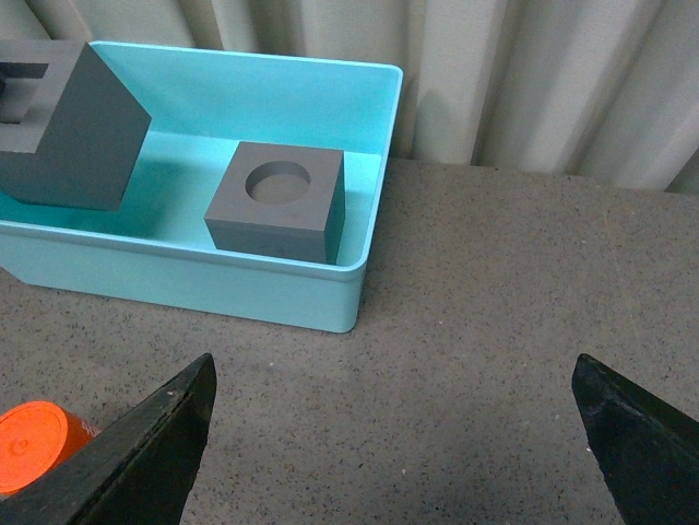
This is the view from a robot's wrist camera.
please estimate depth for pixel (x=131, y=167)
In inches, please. Estimated at 15 inches.
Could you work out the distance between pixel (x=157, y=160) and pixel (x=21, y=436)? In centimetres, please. They're about 32 centimetres apart.
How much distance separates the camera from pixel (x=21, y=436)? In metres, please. It's 0.22 metres away.
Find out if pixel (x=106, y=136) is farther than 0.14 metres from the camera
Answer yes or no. Yes.
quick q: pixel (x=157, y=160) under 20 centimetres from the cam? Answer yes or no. No.
